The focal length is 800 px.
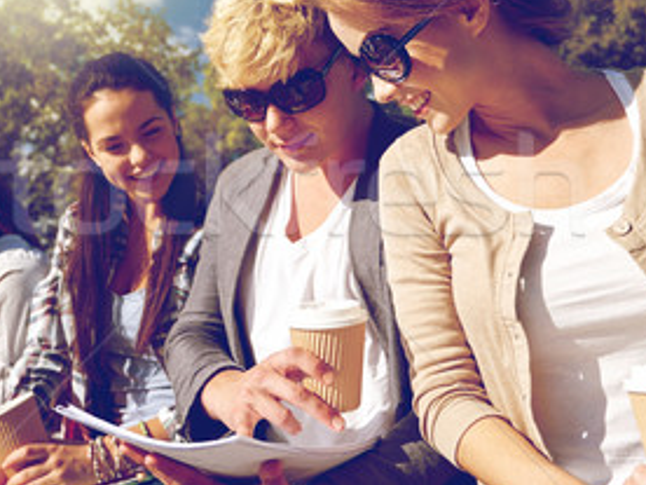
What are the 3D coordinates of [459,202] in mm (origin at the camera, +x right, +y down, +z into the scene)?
(339, -102, 2033)

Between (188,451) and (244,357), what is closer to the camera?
(188,451)

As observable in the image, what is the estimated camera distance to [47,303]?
3377 mm

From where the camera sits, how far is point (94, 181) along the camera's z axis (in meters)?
3.61

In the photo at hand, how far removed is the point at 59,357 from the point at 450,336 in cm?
189

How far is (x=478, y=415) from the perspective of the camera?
6.08 feet

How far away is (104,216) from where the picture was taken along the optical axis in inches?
141

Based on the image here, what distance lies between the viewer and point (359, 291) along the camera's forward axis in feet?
7.97

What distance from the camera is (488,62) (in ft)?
6.82

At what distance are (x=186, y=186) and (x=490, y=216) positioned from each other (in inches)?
72.4

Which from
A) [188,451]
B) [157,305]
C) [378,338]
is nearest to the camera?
[188,451]

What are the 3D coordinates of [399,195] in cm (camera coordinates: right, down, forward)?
(20, -13, 217)

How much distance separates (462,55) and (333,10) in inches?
14.2

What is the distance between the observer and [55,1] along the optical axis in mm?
18654

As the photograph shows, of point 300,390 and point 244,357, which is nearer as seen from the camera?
point 300,390

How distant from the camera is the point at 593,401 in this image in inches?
74.3

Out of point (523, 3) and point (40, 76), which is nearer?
point (523, 3)

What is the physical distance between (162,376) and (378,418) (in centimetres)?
127

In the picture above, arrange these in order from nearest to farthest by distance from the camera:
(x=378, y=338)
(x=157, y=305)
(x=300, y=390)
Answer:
(x=300, y=390)
(x=378, y=338)
(x=157, y=305)

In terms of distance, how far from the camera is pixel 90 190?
11.9 ft

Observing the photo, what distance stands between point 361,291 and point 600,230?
2.53 feet

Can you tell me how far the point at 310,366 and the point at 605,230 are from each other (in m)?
0.74

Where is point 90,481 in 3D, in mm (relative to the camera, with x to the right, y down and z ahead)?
(-777, 791, 2664)
